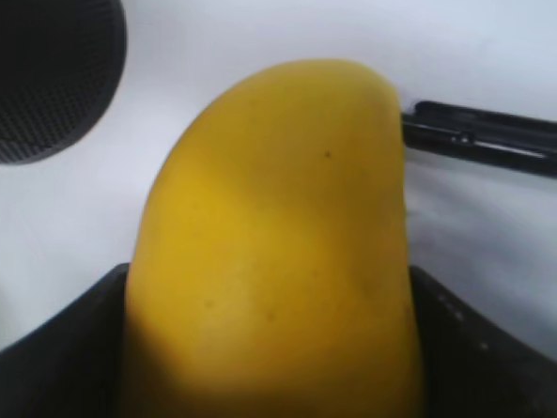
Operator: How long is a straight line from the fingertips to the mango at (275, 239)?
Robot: ~0.049 m
